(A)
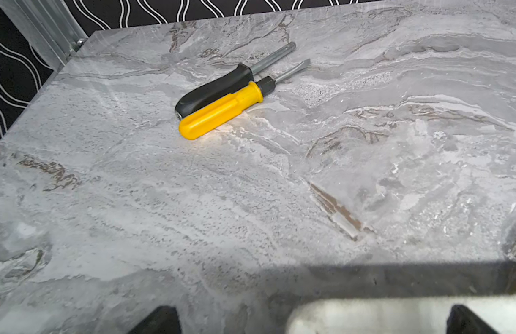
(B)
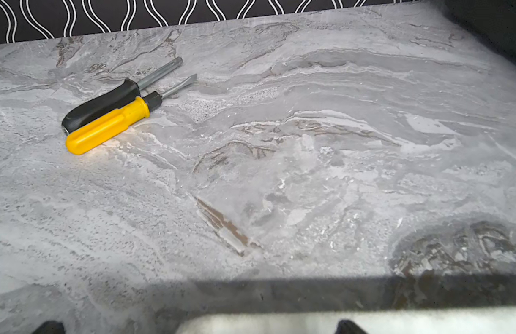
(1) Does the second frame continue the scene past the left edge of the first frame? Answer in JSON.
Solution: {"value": "no"}
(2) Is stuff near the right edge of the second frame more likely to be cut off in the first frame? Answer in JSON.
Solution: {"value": "yes"}
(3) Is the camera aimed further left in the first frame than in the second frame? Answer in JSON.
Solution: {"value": "yes"}
